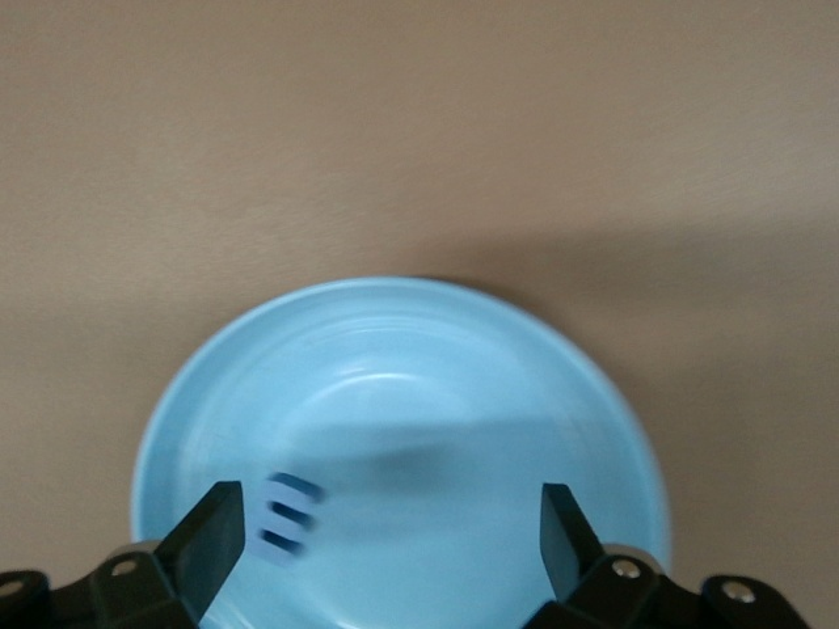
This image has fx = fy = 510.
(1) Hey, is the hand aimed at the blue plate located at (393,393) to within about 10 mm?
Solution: no
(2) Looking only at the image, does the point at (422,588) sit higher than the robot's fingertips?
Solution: no
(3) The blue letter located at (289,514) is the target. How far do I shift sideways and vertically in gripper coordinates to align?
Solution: left 45 mm, down 21 mm
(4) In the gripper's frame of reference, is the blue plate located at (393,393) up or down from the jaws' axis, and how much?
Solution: up 29 mm
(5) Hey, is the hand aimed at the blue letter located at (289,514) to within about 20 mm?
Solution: no
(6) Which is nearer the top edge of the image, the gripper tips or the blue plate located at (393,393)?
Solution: the blue plate located at (393,393)
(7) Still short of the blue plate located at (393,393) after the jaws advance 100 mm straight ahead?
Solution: no
